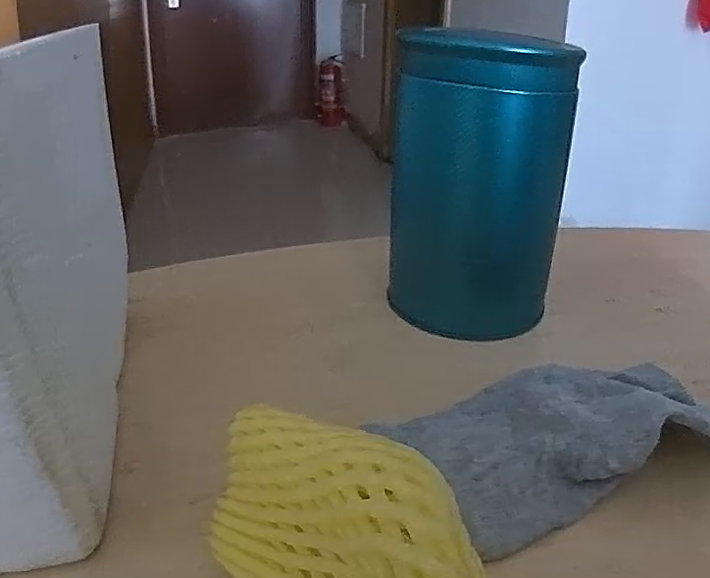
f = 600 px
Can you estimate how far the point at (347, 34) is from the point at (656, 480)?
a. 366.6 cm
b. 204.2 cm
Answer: a
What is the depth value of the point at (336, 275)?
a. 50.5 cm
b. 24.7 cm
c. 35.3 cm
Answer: c
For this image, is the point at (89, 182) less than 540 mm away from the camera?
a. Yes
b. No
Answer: a
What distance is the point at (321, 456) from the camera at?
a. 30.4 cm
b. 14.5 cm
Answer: b
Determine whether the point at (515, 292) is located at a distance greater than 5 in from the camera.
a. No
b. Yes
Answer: b
